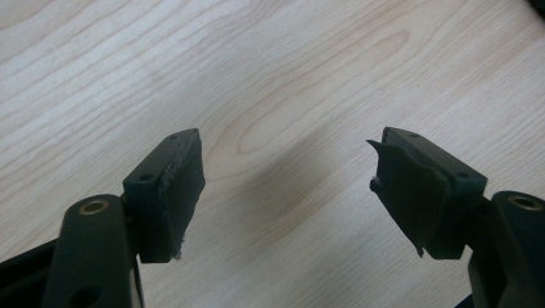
Input: Checking: how far is pixel (378, 182) from my camera right now?
Output: 10.8 cm or so.
Input: Checking: how far is pixel (384, 161) from my camera right now?
Output: 10.1 cm or so.
Input: Checking: how far is pixel (370, 217) from my camera right now?
Output: 14.0 cm or so.
